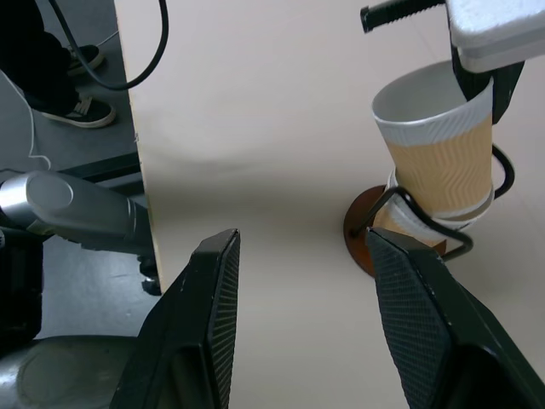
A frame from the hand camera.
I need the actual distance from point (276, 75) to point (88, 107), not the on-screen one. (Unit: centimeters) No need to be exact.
107
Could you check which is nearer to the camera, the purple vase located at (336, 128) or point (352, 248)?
no purple vase visible
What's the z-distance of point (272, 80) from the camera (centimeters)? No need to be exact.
42
